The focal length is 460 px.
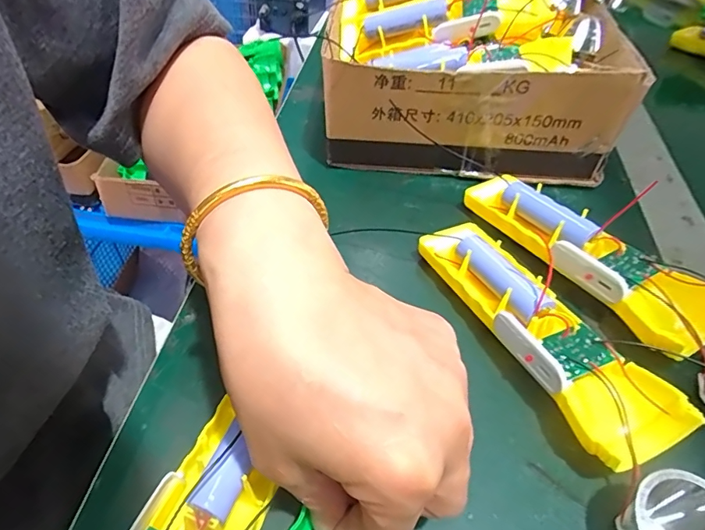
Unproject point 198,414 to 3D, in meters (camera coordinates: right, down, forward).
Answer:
(-0.082, 0.079, 0.227)

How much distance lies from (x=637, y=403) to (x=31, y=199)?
292 millimetres

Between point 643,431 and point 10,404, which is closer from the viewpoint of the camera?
point 10,404

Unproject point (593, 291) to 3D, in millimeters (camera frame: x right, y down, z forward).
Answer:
(139, 17, 283)

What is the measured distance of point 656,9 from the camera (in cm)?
73.1

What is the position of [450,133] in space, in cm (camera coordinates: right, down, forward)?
(7.0, -9.4, 35.6)

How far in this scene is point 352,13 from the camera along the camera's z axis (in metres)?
0.44

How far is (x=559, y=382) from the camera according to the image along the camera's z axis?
22.3cm

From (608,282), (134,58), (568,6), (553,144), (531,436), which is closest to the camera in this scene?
(134,58)

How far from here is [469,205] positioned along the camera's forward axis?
1.138ft

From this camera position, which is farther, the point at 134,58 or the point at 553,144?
the point at 553,144

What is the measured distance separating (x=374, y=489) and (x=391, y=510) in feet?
0.04

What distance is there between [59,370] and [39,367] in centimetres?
1.8

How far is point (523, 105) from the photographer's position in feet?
1.10

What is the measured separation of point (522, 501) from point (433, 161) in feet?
0.82

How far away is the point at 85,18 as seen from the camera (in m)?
0.20

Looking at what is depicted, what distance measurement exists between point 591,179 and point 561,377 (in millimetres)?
209

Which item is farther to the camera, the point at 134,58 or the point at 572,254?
the point at 572,254

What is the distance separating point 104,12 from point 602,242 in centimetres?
29.3

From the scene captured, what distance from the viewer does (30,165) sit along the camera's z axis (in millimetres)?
188

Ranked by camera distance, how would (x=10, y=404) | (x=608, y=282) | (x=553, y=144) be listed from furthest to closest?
(x=553, y=144) > (x=608, y=282) > (x=10, y=404)

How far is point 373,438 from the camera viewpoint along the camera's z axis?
12.9 centimetres

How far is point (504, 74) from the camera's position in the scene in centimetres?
32.2
